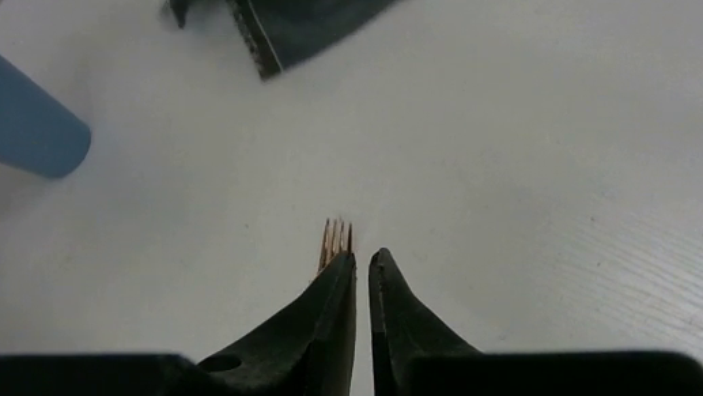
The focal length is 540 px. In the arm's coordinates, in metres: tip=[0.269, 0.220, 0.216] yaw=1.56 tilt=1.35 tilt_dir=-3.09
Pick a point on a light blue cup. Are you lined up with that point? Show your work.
Light blue cup: pixel (6, 121)
Where the gripper would land, going straight down: (470, 364)
Error right in the image ≈ -0.320 m
Error up in the image ≈ 0.181 m
Image right, in the arm's axes = (cos(yaw), sin(yaw)) = (cos(1.56), sin(1.56)) = (0.011, 1.000)
Image up, in the arm's axes = (-sin(yaw), cos(yaw)) = (-1.000, 0.011)
Move = error right × image right + error up × image up = -0.320 × (0.011, 1.000) + 0.181 × (-1.000, 0.011) = (-0.185, -0.318) m
Target = tip + move = (0.269, 0.220) + (-0.185, -0.318) = (0.084, -0.098) m
Distance to move = √((-0.185)² + (-0.318)²) = 0.368 m
Lined up (within 0.02 m)? 0.368 ≥ 0.02, so no
